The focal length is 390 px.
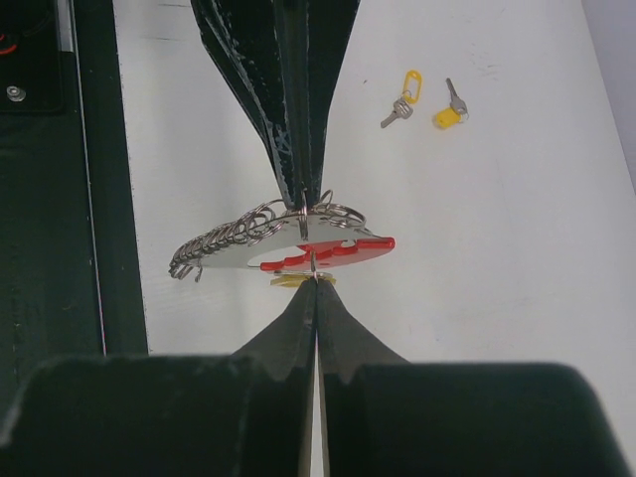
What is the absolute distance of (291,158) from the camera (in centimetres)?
13.4

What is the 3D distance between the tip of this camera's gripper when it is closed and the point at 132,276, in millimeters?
268

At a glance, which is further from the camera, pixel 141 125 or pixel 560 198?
pixel 560 198

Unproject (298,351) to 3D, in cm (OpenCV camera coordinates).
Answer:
(-0.4, 2.2, 8.1)

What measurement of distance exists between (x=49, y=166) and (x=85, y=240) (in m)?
0.075

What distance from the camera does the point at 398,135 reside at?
471 mm

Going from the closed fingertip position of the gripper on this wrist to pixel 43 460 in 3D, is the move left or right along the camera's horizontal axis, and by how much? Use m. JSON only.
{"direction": "left", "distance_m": 0.019}

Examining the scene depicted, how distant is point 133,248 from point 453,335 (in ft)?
1.161

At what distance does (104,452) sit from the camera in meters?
0.029

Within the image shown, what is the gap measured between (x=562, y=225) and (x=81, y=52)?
1.989 ft

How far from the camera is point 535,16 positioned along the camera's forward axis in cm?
58.5

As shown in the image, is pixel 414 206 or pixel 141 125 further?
pixel 414 206

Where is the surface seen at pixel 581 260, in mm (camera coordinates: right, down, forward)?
(359, 23, 524)

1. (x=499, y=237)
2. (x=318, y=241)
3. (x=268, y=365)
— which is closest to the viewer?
(x=268, y=365)

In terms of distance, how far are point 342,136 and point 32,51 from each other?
309 millimetres

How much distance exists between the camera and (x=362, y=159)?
0.450 metres

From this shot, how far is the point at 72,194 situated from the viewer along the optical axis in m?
0.347

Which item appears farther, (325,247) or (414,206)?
(414,206)

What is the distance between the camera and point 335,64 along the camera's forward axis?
4.54 inches

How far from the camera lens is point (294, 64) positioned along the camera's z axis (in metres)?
0.111

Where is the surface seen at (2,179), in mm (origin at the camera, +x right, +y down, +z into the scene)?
(-272, -55, 330)

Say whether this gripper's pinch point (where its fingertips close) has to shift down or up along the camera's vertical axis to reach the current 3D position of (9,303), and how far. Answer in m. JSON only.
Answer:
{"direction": "down", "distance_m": 0.032}

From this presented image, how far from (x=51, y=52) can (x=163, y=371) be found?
17.36 inches

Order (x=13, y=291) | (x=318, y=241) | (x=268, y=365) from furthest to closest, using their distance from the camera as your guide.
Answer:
(x=13, y=291) → (x=318, y=241) → (x=268, y=365)

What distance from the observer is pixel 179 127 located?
0.390 meters

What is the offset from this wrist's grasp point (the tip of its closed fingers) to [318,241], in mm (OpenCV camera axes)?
(1, -18, 31)

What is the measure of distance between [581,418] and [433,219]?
0.452 m
